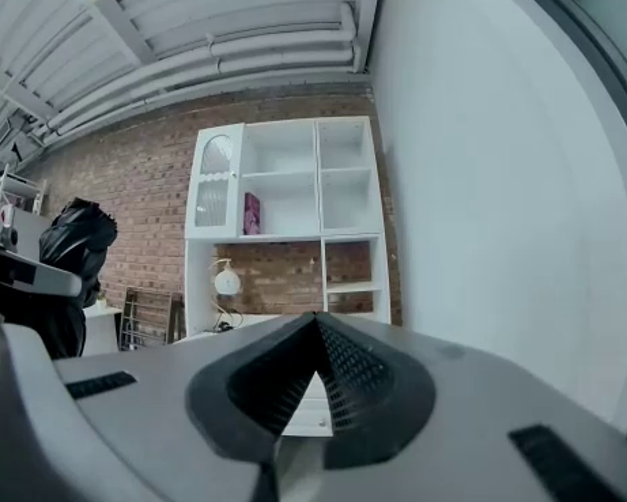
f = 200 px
### Which object lies further away from the lens, the point at (x=450, y=87) or the point at (x=395, y=206)?
the point at (x=395, y=206)

### Which object lies further away from the lens, the point at (x=469, y=110) or the point at (x=180, y=98)?
the point at (x=180, y=98)

### Distance between the point at (x=129, y=242) and the point at (x=343, y=199) please
I need it in meters. No need to be exact.
1.7 m

### depth of the point at (x=129, y=242)
I need it in meters. No need to be exact.
1.4 m

### How far does the camera sit from the point at (x=153, y=127)? I need it in meters. No need to be exact.
1.4 m

### Does the point at (x=343, y=199) fall at a range of less than 3 m from the camera? Yes or no?
yes

